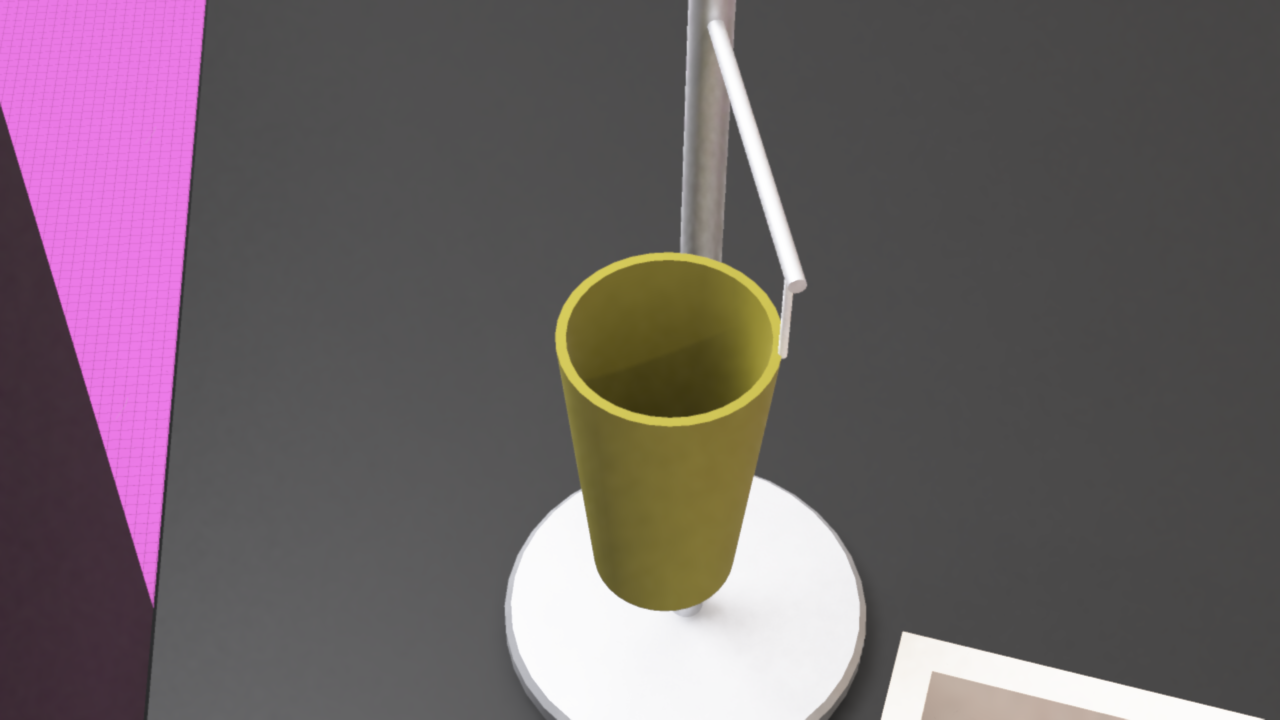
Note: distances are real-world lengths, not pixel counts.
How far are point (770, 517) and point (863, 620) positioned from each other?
64 millimetres

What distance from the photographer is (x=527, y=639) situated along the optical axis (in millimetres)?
889

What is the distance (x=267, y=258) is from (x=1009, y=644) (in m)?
0.404

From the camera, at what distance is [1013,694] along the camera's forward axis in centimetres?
63.9

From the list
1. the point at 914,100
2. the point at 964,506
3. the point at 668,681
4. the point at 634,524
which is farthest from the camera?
the point at 914,100

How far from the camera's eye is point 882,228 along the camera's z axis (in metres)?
1.061

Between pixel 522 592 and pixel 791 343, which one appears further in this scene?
pixel 791 343

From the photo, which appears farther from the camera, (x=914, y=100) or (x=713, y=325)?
(x=914, y=100)

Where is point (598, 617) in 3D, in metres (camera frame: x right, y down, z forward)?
(-0.017, 0.108, 0.897)

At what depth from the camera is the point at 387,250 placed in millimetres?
1049

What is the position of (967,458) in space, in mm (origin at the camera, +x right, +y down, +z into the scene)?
(149, 45, 969)

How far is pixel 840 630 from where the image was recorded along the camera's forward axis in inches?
35.17

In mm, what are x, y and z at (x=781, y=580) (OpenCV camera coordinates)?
(60, 94, 909)

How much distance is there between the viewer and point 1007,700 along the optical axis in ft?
2.107

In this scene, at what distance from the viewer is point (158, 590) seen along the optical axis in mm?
920

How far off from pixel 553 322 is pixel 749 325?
396 mm

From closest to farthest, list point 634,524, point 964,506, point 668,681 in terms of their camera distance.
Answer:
point 634,524
point 668,681
point 964,506

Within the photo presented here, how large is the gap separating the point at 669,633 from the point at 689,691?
29 millimetres

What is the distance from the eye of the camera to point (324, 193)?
107.4 cm

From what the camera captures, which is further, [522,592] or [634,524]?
[522,592]

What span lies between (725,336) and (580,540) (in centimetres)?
29.5

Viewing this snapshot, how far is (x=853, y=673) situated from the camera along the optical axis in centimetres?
88.5

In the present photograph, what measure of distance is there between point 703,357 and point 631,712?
0.845 ft
